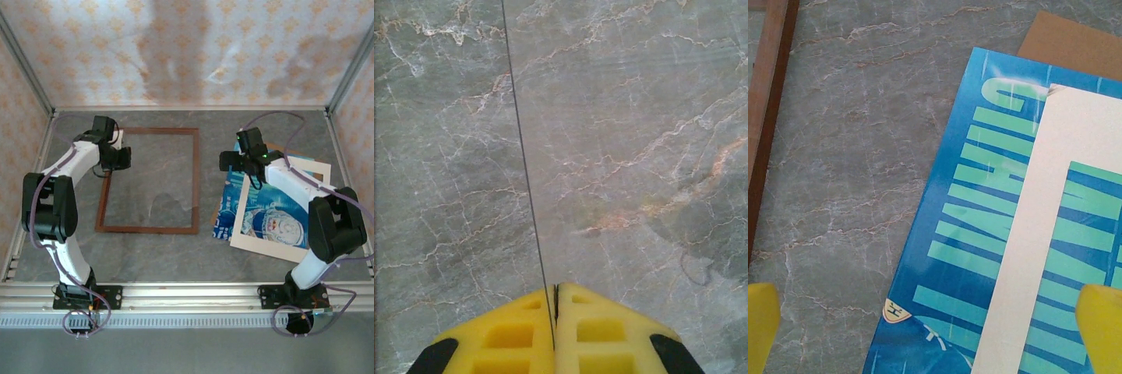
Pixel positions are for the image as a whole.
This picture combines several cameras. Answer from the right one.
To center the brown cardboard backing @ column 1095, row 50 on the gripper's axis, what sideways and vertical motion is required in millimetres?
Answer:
118 millimetres right, 65 millimetres up
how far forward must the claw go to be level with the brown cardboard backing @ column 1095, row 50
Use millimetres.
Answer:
approx. 162 millimetres
